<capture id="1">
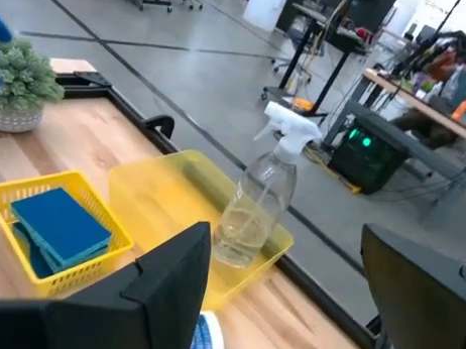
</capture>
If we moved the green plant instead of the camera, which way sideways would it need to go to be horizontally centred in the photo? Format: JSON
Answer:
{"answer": "right"}
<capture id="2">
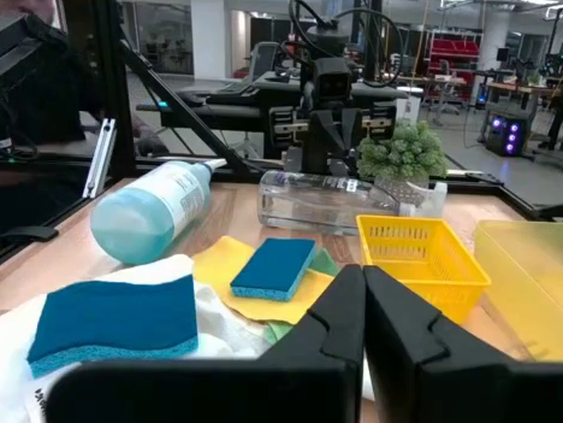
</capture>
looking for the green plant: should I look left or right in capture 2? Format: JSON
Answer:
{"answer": "right"}
